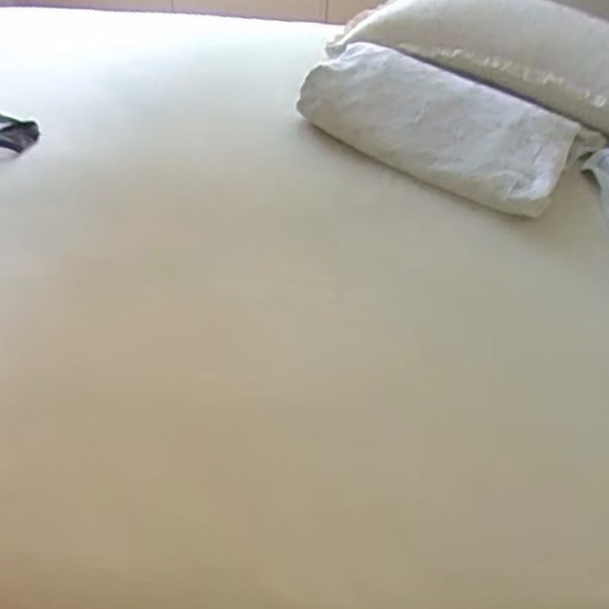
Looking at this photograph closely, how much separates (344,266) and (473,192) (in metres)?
0.289

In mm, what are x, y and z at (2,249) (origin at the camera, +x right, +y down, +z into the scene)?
(-502, -91, 1069)

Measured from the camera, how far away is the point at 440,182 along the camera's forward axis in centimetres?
119.2

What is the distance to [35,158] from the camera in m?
1.204

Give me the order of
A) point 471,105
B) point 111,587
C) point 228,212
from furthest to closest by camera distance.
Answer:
point 471,105 > point 228,212 > point 111,587

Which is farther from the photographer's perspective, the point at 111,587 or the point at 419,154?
the point at 419,154

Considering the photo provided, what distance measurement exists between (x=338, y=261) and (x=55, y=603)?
2.102ft

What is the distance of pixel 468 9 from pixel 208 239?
82.5 centimetres

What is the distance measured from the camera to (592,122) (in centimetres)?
128.2

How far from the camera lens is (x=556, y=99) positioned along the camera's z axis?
52.58 inches

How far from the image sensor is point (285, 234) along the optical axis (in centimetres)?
109.4

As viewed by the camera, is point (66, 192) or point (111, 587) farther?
point (66, 192)

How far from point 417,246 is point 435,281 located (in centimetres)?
8.0

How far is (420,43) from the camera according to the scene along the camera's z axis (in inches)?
56.26

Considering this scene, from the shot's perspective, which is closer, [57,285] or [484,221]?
[57,285]

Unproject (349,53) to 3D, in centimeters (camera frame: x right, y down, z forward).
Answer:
(9.6, -53.9, 137.9)

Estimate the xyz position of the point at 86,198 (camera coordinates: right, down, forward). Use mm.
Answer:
(-369, -179, 1089)

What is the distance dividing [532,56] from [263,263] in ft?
2.397

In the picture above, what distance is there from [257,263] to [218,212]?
137 mm

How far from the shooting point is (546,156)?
119.5cm

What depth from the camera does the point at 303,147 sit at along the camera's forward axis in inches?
49.23

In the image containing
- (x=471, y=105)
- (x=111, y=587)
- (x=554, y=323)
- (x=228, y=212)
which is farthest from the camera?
(x=471, y=105)

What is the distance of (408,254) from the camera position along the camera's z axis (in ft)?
3.635
